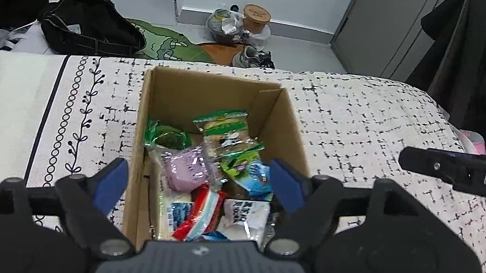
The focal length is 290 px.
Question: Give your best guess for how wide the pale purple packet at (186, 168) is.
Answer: About 3.9 cm

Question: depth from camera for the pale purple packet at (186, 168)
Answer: About 25.8 cm

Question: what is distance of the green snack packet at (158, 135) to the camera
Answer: About 31.2 cm

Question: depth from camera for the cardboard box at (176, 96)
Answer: About 32.3 cm

